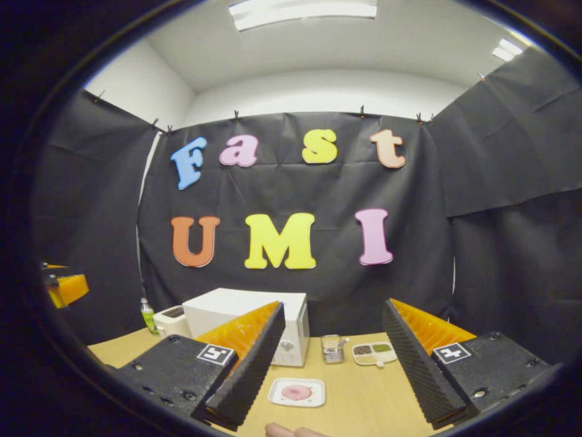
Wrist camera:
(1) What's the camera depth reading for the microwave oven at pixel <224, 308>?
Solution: around 593 millimeters
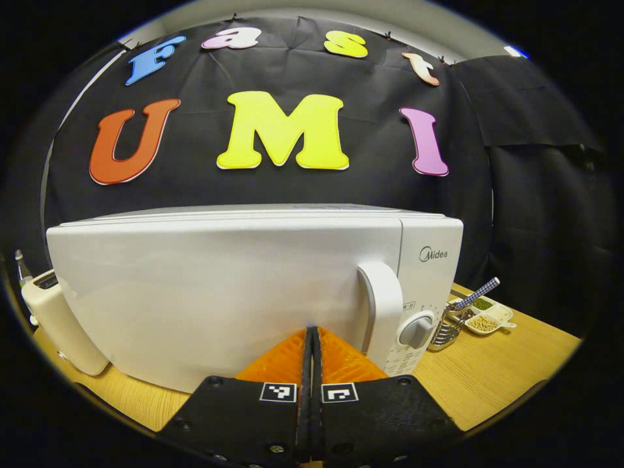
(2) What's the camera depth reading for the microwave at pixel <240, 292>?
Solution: around 117 millimeters
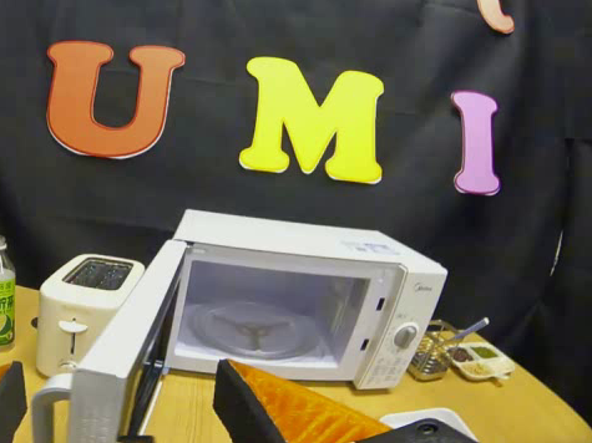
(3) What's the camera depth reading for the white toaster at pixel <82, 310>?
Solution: around 425 millimeters
